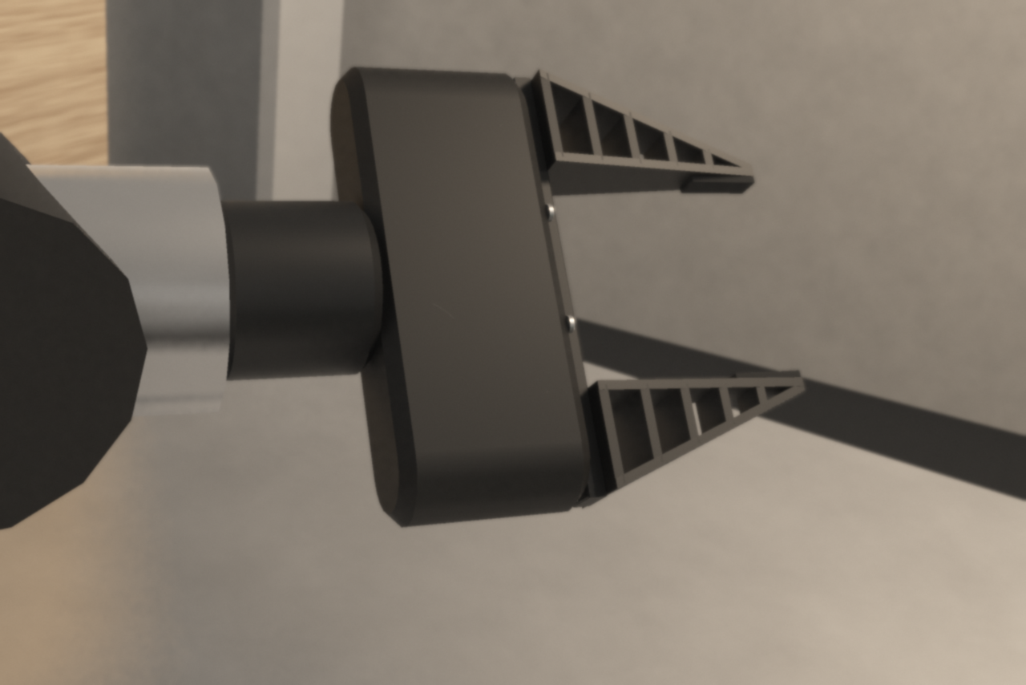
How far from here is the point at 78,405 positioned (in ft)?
0.959

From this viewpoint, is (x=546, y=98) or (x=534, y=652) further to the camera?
(x=534, y=652)

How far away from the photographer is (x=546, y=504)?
1.111 ft

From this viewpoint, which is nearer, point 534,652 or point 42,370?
point 42,370

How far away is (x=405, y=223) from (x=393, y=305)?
0.079 ft

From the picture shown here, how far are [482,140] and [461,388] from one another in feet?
0.245

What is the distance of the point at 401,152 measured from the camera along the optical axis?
1.144ft

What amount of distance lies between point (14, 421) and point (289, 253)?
7.7 cm

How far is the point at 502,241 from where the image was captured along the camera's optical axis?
0.350 metres

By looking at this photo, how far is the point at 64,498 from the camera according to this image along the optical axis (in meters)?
0.611

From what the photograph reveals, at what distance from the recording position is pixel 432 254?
1.119 feet

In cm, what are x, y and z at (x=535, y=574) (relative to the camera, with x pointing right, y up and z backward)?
(1.0, -11.0, -60.0)

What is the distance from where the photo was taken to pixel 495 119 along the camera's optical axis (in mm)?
363

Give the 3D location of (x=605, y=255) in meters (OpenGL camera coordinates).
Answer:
(0.176, 0.166, -2.417)

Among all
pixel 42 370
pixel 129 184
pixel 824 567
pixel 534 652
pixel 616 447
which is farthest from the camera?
pixel 824 567

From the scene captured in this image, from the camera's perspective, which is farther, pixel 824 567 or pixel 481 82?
pixel 824 567

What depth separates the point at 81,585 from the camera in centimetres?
55.2

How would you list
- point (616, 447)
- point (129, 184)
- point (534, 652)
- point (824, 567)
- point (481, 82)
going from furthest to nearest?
1. point (824, 567)
2. point (534, 652)
3. point (481, 82)
4. point (616, 447)
5. point (129, 184)

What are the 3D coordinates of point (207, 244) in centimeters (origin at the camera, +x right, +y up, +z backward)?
(-7.3, 2.3, -30.3)

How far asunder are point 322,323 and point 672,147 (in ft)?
0.434

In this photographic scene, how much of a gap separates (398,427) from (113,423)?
2.74 inches

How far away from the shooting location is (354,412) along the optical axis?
2.371ft

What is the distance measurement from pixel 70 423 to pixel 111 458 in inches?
14.66
